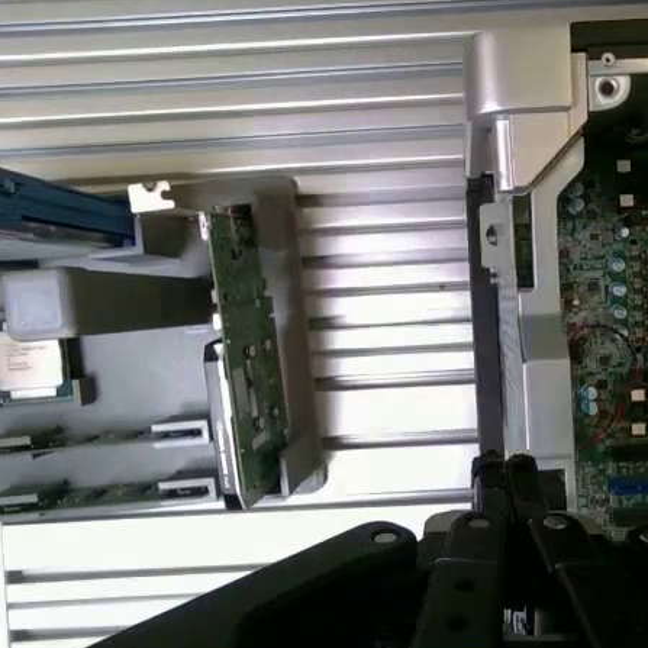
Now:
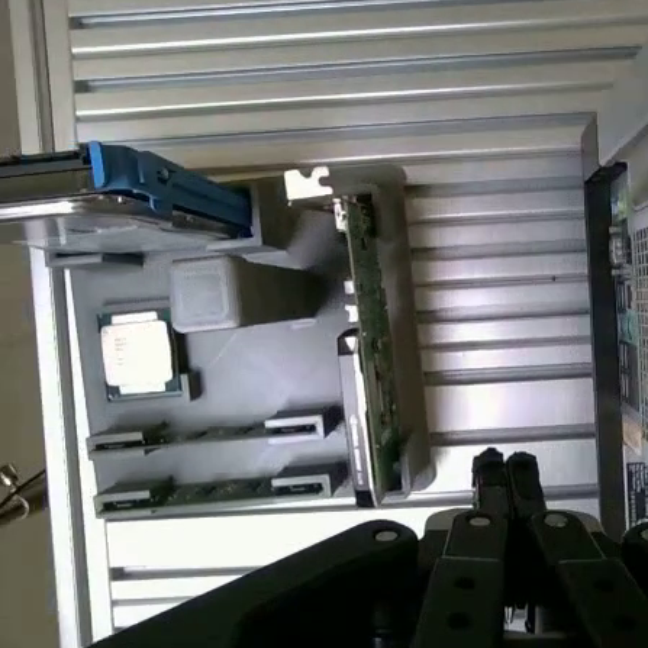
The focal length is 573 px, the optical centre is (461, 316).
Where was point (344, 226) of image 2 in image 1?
[207, 237]
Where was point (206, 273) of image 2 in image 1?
[40, 284]
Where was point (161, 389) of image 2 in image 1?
[52, 394]
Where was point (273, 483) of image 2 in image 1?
[160, 486]
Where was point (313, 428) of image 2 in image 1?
[200, 432]
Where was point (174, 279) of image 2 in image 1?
[9, 290]
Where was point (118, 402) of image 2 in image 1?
[9, 406]
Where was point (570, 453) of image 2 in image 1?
[457, 457]
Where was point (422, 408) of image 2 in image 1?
[311, 413]
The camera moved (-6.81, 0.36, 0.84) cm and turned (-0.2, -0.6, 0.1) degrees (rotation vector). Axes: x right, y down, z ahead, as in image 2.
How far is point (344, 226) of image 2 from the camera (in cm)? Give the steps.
Same point in image 1: (207, 237)
Lens distortion: small
Corrected for the turn = (207, 237) rotated by (0.2, 0.6, -0.1) degrees = (214, 236)
Disparity in x = 214 - 344 = -130 px
Pixels from centre = 214 - 461 = -247 px
Depth = (focal length * move right - pixels from centre * move ahead) / disparity = (573 * (-6.81) - (-247) * 0.84) / (-130) = (-3902.13 - (-207.48)) / (-130) = -3694.65 / (-130) = 28.4 cm
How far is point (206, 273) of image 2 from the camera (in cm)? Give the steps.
Same point in image 1: (40, 284)
Lens distortion: small
Corrected for the turn = (40, 284) rotated by (0.2, 0.6, -0.1) degrees = (49, 283)
Disparity in x = 49 - 206 = -157 px
Pixels from centre = 49 - 461 = -412 px
Depth = (focal length * move right - pixels from centre * move ahead) / disparity = (573 * (-6.81) - (-412) * 0.84) / (-157) = (-3902.13 - (-346.08)) / (-157) = -3556.05 / (-157) = 22.7 cm
